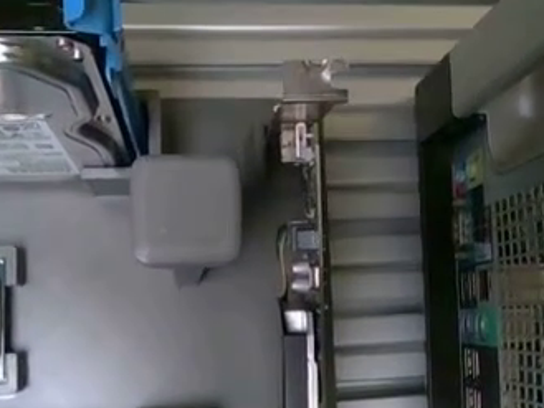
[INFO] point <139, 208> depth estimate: 16.6 cm
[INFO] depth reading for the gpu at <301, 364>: 22.5 cm
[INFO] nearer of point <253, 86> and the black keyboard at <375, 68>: no black keyboard in view
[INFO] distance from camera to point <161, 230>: 16.5 cm
